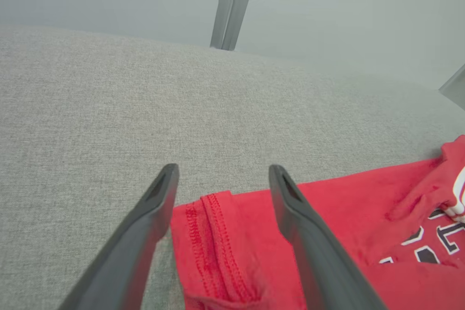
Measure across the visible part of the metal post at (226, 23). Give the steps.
Physical size ≈ 7.5 cm
Endpoints: (214, 21), (241, 26)
Size in the image = sqrt((241 - 214)^2 + (26 - 21)^2) = 27 px
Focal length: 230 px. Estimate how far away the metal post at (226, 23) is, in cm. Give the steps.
Depth = focal length * physical size / size in the image = 230 * 7.5 / 27 = 63.9 cm
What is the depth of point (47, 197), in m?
0.147
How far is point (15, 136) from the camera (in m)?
0.170
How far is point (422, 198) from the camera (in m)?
0.206
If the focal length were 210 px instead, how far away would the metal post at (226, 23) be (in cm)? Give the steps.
Depth = focal length * physical size / size in the image = 210 * 7.5 / 27 = 58.3 cm
